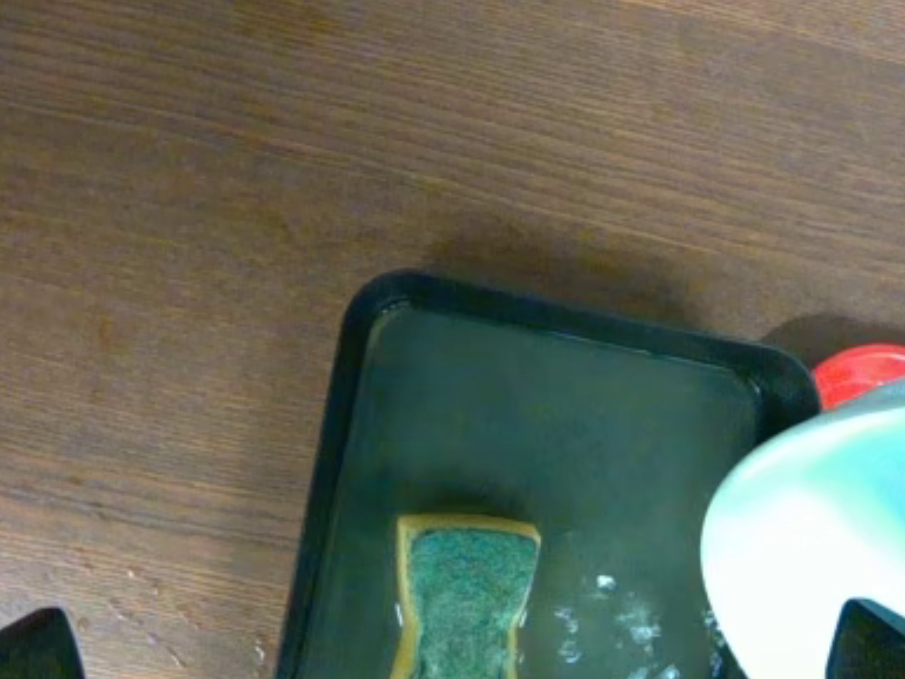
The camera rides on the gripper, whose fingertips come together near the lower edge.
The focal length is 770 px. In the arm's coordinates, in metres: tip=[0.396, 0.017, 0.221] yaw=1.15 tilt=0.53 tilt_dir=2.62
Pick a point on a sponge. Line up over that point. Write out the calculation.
Sponge: at (466, 555)
Spot straight below the gripper: (424, 497)
Error right in the image ~ 0.017 m
Error up in the image ~ -0.020 m
Image right, in the arm's axes = (cos(yaw), sin(yaw)) = (cos(1.15), sin(1.15)) = (0.408, 0.913)
Image up, in the arm's axes = (-sin(yaw), cos(yaw)) = (-0.913, 0.408)
Move = error right * image right + error up * image up = 0.017 * (0.408, 0.913) + (-0.020) * (-0.913, 0.408) = (0.025, 0.007) m
Goal = tip + move = (0.396, 0.017) + (0.025, 0.007) = (0.421, 0.024) m
Distance to move = sqrt(0.025**2 + 0.007**2) = 0.026 m
Lined up before moving (within 0.02 m)? 0.026 >= 0.02, so no
